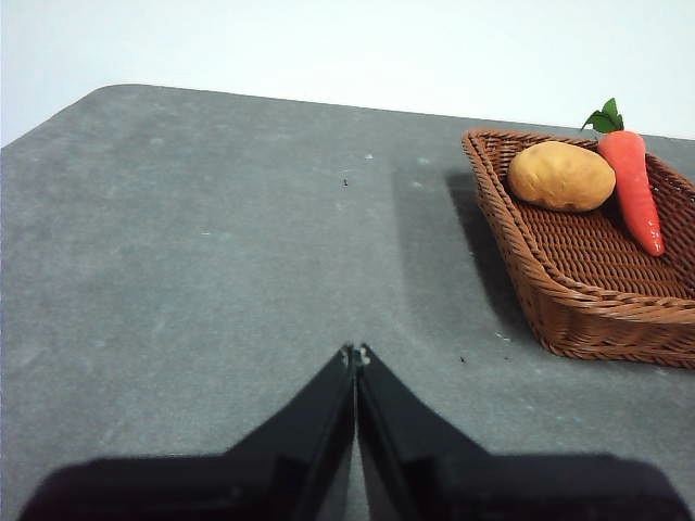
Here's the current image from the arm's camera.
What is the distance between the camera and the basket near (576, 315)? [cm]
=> 27.2
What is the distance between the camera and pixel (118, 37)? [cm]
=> 67.4
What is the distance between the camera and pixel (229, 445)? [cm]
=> 23.6
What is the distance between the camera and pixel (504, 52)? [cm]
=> 70.5
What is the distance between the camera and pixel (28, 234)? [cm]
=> 36.0
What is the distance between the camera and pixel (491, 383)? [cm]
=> 29.0
